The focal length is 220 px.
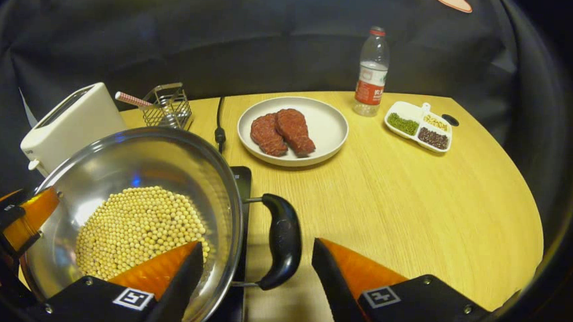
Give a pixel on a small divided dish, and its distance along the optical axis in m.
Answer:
(420, 127), 0.410 m

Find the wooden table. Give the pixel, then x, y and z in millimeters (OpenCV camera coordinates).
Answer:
(428, 213), at (227, 93, 275)

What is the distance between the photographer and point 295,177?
340 mm

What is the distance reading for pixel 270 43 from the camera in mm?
447

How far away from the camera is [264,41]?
1.454 ft

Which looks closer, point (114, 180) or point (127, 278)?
point (127, 278)

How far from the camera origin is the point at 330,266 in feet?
0.364

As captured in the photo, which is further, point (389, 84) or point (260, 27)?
point (389, 84)

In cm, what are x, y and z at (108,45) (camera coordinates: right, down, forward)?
(-44.7, -35.0, 33.3)

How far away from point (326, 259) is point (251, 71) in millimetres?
518

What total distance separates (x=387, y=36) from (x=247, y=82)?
1.344ft

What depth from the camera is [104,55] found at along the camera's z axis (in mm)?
344

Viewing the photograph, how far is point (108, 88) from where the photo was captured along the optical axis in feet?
1.371

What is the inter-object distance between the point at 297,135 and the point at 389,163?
17.9cm

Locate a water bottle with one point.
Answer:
(371,73)

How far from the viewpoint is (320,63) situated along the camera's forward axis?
49.9 cm

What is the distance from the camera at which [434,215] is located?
27.2 cm

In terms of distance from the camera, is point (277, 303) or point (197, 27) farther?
point (197, 27)

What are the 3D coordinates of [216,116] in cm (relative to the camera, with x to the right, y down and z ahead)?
(-15.6, -11.6, 45.7)

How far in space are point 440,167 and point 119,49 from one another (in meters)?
0.805
